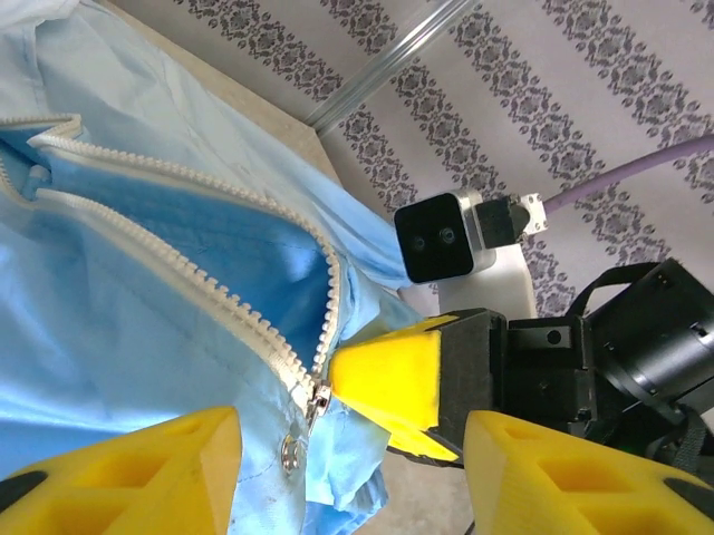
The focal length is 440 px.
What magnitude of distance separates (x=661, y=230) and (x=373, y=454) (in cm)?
64.5

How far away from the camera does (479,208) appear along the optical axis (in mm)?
209

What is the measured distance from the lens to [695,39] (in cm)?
60.3

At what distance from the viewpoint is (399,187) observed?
0.82 m

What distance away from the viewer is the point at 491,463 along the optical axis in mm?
79

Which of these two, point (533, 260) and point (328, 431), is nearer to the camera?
point (328, 431)

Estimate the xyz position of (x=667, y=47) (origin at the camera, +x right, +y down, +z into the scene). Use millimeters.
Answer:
(453, -319, 618)

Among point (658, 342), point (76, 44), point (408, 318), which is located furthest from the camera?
point (76, 44)

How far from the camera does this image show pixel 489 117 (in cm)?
74.6

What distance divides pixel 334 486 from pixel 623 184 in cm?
66.6

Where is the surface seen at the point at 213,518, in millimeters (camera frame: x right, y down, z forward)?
(-24, 45, 78)

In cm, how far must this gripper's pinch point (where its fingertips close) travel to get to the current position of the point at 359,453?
6.6

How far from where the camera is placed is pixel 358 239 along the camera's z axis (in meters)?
0.64

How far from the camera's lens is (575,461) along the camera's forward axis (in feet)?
0.24

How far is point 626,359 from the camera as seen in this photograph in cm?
21.9

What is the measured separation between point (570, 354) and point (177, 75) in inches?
18.37

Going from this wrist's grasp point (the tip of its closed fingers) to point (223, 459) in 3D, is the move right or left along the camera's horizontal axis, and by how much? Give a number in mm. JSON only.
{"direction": "left", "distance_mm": 25}

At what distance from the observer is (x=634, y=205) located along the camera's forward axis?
0.63 metres

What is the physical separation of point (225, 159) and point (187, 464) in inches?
17.82

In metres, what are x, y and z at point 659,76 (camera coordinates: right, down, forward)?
(0.445, -0.280, 0.622)

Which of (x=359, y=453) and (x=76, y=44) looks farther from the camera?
(x=76, y=44)

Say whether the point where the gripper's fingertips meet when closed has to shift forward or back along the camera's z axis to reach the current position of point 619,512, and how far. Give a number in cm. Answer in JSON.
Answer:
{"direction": "back", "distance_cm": 3.5}

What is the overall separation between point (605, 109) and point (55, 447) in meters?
0.77

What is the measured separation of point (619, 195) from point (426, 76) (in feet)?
1.29

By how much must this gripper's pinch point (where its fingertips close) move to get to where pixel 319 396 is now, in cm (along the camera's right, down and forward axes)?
(-1.0, 0.6, 4.7)

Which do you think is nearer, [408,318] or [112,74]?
[408,318]

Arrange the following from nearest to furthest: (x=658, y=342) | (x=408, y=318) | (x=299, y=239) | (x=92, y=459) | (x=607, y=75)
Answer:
(x=92, y=459), (x=299, y=239), (x=408, y=318), (x=658, y=342), (x=607, y=75)
